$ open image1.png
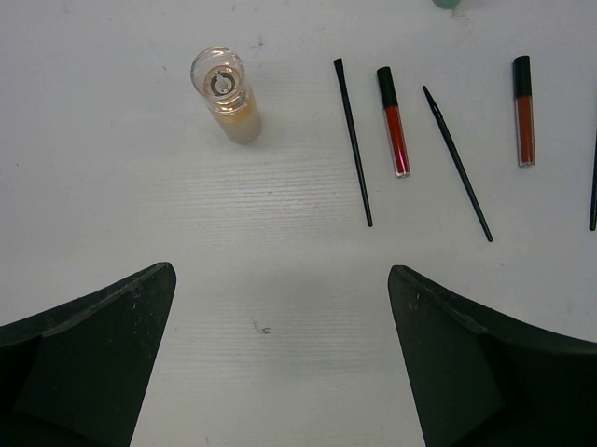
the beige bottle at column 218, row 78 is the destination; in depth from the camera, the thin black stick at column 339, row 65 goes closer
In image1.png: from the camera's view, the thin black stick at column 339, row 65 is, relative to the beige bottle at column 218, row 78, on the right.
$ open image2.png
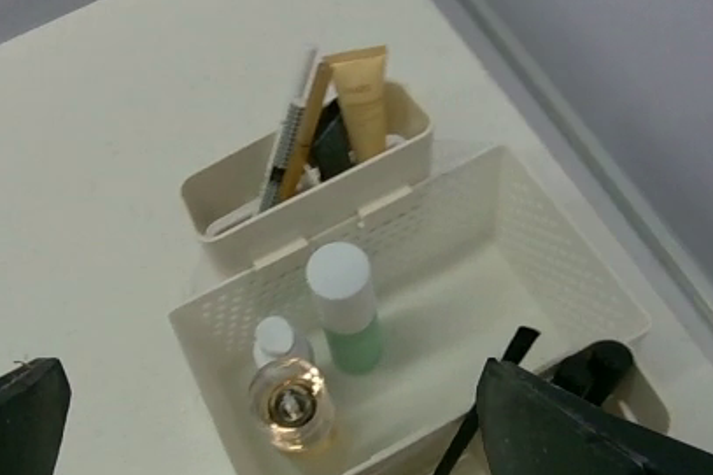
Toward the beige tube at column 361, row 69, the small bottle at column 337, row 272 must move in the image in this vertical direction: up.
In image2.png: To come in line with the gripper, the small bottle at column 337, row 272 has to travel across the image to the left.
